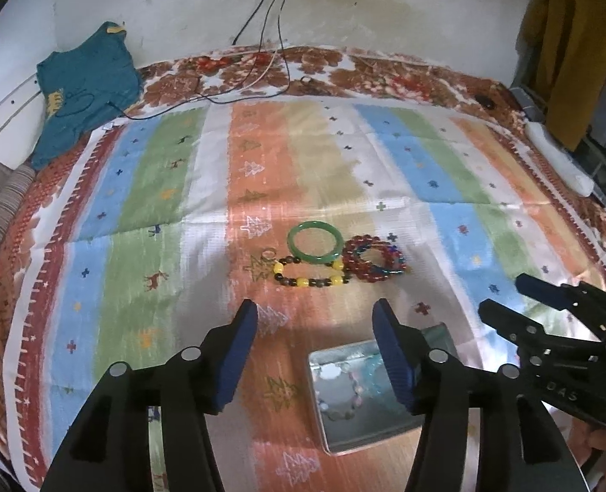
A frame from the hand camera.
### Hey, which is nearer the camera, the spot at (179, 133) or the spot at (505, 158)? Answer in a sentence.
I'd say the spot at (179, 133).

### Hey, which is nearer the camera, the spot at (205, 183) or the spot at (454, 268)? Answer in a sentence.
I'd say the spot at (454, 268).

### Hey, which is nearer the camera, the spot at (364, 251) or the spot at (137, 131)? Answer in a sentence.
I'd say the spot at (364, 251).

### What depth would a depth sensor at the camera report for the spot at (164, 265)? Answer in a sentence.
I'd estimate 11.9 inches.

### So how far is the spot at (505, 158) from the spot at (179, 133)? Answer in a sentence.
It comes to 34.6 inches.

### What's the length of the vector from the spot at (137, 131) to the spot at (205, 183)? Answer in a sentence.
The distance is about 12.2 inches.

